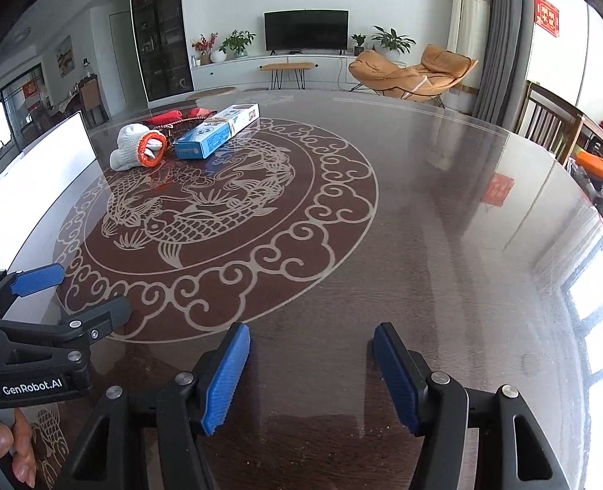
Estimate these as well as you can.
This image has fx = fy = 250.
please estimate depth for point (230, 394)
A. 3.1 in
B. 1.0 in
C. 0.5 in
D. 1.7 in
A
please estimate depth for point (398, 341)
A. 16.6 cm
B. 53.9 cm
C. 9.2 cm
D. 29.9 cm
C
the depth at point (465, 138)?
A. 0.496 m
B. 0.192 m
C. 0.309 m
C
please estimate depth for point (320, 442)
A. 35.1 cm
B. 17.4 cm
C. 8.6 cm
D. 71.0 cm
C
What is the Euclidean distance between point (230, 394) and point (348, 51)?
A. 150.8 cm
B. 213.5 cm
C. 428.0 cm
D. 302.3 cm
D
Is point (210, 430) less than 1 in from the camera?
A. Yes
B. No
B
